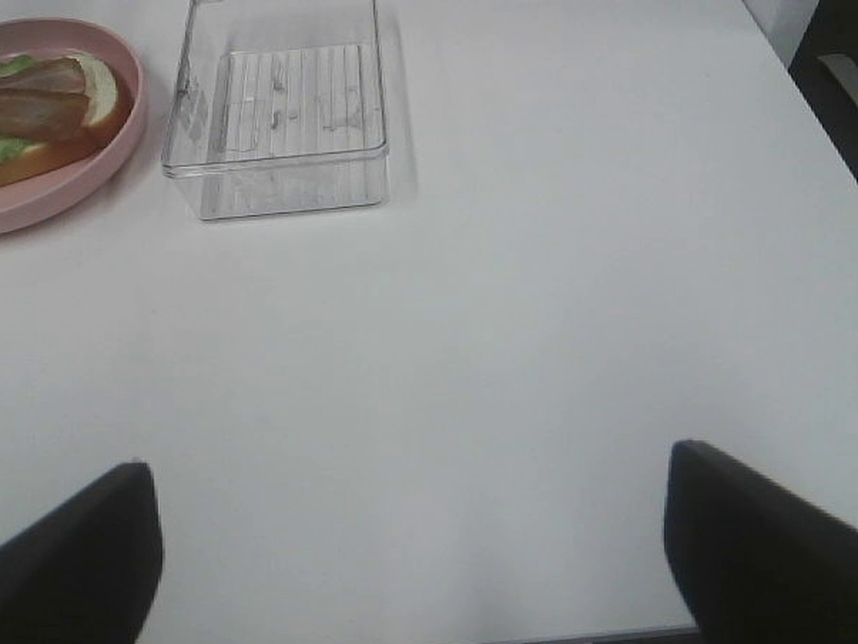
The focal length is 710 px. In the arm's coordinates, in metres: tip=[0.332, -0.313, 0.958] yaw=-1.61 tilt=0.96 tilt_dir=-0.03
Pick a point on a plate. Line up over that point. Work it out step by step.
Plate: at (33, 200)
Going straight down, the gripper lands: below the picture
Error right in the picture ≈ -0.216 m
Error up in the picture ≈ 0.261 m
Picture right, in the arm's axes = (cos(yaw), sin(yaw)) = (cos(-1.61), sin(-1.61)) = (-0.039, -0.999)
Picture up, in the arm's axes = (-sin(yaw), cos(yaw)) = (0.999, -0.039)
Move = error right × picture right + error up × picture up = -0.216 × (-0.039, -0.999) + 0.261 × (0.999, -0.039) = (0.269, 0.206) m
Goal = tip + move = (0.332, -0.313) + (0.269, 0.206) = (0.601, -0.107) m
Distance to move = √(0.269² + 0.206²) = 0.339 m
Lined up already (within 0.02 m)? 0.339 ≥ 0.02, so no
